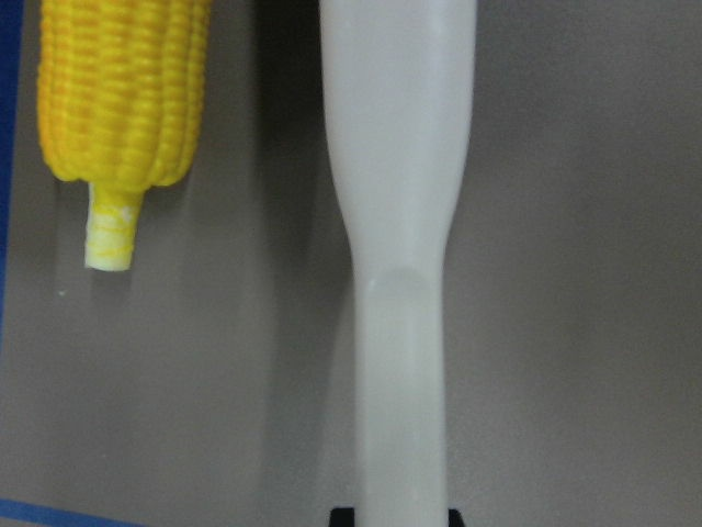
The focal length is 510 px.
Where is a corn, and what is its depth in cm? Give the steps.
Position in the image: (121, 87)
Edge pixels: (38, 129), (196, 137)
Size in pixels = √((196 − 38)² + (137 − 129)²) = 158 px
Physical size ≈ 5.0 cm
Distance = focal length × physical size / size in pixels = 510 × 5.0 / 158 = 16.1 cm
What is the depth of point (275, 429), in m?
0.225
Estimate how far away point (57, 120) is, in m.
0.160
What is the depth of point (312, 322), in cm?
21.2
